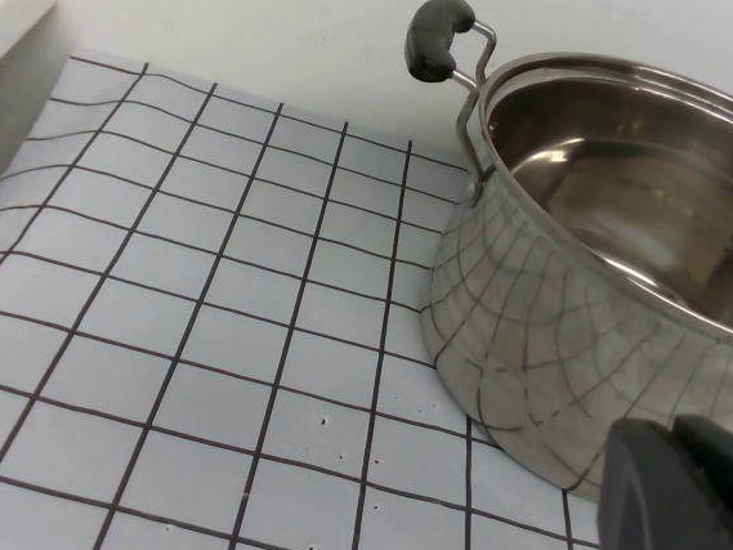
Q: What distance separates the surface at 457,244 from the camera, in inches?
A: About 16.2in
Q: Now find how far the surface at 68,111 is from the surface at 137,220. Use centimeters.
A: About 11.9cm
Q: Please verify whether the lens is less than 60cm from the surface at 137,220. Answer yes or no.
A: Yes
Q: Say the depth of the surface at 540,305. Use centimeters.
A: About 35.3cm
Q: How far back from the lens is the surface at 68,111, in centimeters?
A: About 52.0cm
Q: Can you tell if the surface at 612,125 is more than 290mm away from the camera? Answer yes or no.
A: Yes
